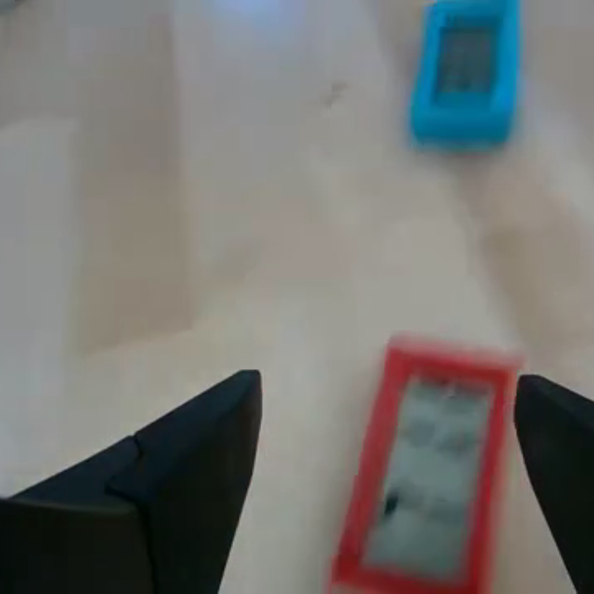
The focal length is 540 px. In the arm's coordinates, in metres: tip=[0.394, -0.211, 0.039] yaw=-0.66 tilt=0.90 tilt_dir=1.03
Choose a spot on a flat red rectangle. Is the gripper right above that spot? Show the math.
Flat red rectangle: pixel (431, 471)
Going straight down, the gripper lands at: (397, 452)
Offset right in the image ≈ 0.009 m
Offset up in the image ≈ -0.005 m
Image right, in the arm's axes = (cos(yaw), sin(yaw)) = (cos(-0.66), sin(-0.66)) = (0.790, -0.613)
Image up, in the arm's axes = (-sin(yaw), cos(yaw)) = (0.613, 0.790)
Move = offset right * image right + offset up * image up = 0.009 * (0.790, -0.613) + (-0.005) * (0.613, 0.790) = (0.004, -0.009) m
New position = tip + move = (0.394, -0.211) + (0.004, -0.009) = (0.398, -0.220) m
Length of the move = sqrt(0.004^2 + (-0.009)^2) = 0.010 m
Lined up (within 0.02 m)? 0.010 < 0.02, so yes
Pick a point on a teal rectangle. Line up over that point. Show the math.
Teal rectangle: pixel (467, 71)
Going straight down, the gripper lands at: (397, 452)
Offset right in the image ≈ 0.036 m
Offset up in the image ≈ 0.141 m
Image right, in the arm's axes = (cos(yaw), sin(yaw)) = (cos(-0.66), sin(-0.66)) = (0.790, -0.613)
Image up, in the arm's axes = (-sin(yaw), cos(yaw)) = (0.613, 0.790)
Move = offset right * image right + offset up * image up = 0.036 * (0.790, -0.613) + 0.141 * (0.613, 0.790) = (0.115, 0.089) m
New position = tip + move = (0.394, -0.211) + (0.115, 0.089) = (0.509, -0.122) m
Length of the move = sqrt(0.115^2 + 0.089^2) = 0.145 m
Lined up already (within 0.02 m)? 0.145 >= 0.02, so no
